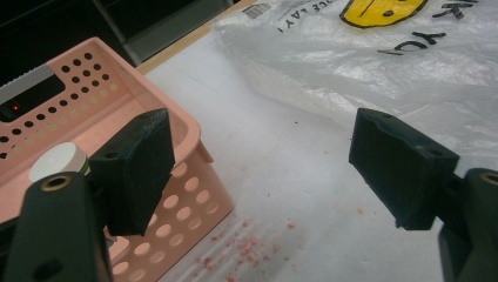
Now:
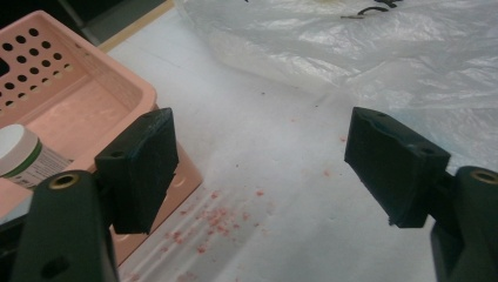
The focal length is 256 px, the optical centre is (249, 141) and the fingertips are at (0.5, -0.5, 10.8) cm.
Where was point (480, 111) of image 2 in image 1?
out of view
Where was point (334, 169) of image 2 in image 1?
[368, 207]
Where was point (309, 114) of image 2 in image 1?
[343, 147]
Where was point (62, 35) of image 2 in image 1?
[111, 59]
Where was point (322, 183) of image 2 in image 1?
[355, 221]
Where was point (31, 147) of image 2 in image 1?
[80, 164]
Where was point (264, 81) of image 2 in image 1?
[298, 111]
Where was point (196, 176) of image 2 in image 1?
[228, 203]
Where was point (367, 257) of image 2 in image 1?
out of view
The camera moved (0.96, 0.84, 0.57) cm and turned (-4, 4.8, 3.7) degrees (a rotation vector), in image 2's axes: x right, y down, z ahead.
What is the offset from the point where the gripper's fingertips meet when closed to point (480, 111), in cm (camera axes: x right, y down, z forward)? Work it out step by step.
Match in image 1: out of view, so can't triangulate
Depth: about 16.4 cm
Right of the camera: about 15.0 cm
Down from the camera: about -2.0 cm
Offset = (right, down, depth) - fingertips = (15.0, -2.0, 16.4) - (0.5, -0.5, 10.8) = (14.5, -1.5, 5.6) cm
Between the fingers? no
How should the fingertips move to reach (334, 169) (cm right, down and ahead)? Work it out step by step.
Match in image 1: (368, 207)
Lens distortion: small
With the camera's turn undone = (368, 207) rotated by (4, -4.8, -3.7) degrees = (345, 180)
Disparity in x = 345 - 334 = 11 px
Pixels from centre = 345 - 249 = 96 px
Depth = (focal length * move right - pixels from centre * move ahead) / disparity = (256 * 0.96 - 96 * 0.57) / 11 = (245.76 - 54.72) / 11 = 191.04 / 11 = 17.4 cm
Right of the camera = (x - centre x) * depth / focal length = (334 - 249) * 17.4 / 256 = 5.8 cm
Down from the camera = (y - centre y) * depth / focal length = (169 - 141) * 17.4 / 256 = 1.9 cm
Offset = (right, down, depth) - fingertips = (5.8, 1.9, 17.4) - (0.5, -0.5, 10.8) = (5.3, 2.4, 6.6) cm
Between the fingers? no
